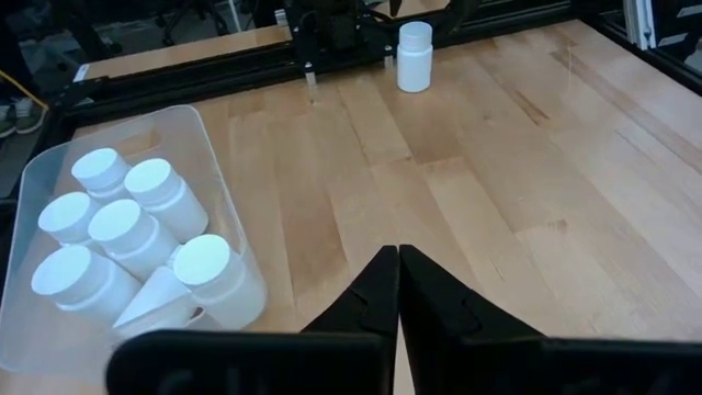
Input: Would a robot be mistaken if it reported that the cap at <69, 212> appears left of the white bottle at <415, 48> in the camera image?
A: no B: yes
Output: A
Input: After rotating the photo 90 degrees clockwise, is the cap at <69, 212> lower or higher than the white bottle at <415, 48>?
A: lower B: higher
Output: B
Input: Picture a shutter sliding up over the image from the bottom. Which gets covered first: the cap at <69, 212> or the white bottle at <415, 48>?
A: the white bottle B: the cap
Output: B
